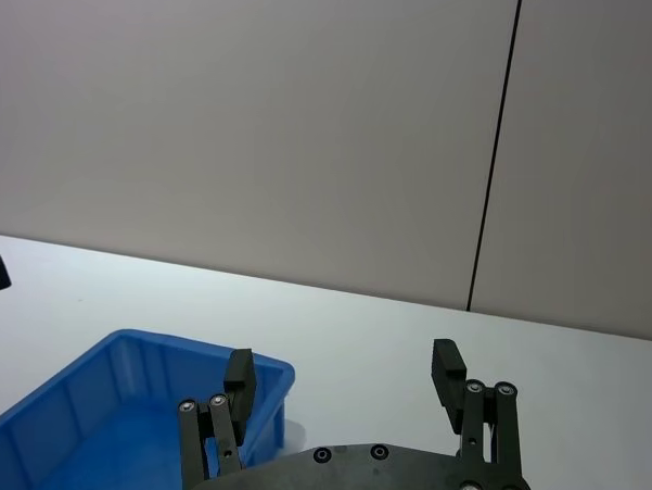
(1) Camera-to-point at (43,318) range in cm?
Solution: around 52.8 centimetres
(2) Checking: how far is the point at (141,135) from the point at (43,318) in cm?
Solution: around 27.3 centimetres
(3) How do the point at (397,484) and the point at (141,135) compare, which is closer to the camera?
Solution: the point at (397,484)
